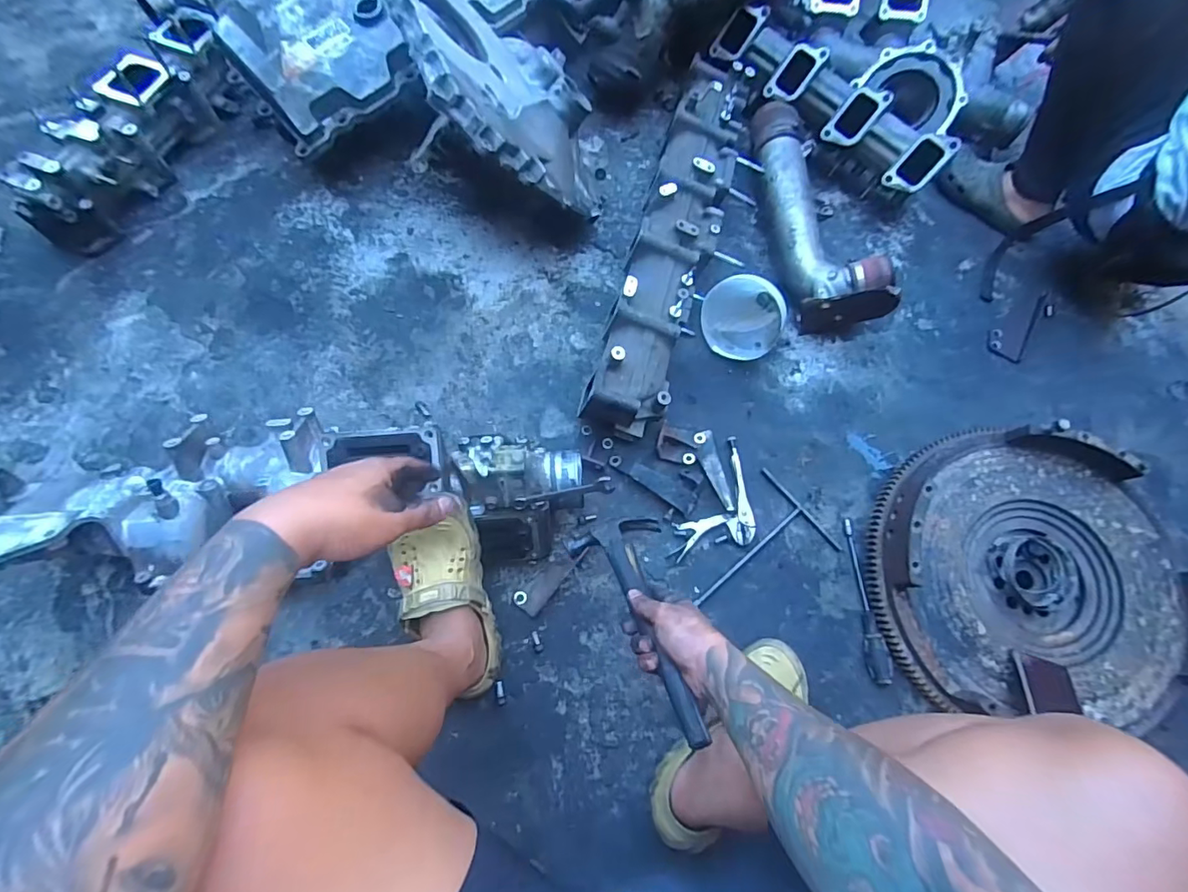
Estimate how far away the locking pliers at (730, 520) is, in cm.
90.1
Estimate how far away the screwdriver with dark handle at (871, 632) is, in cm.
84.0
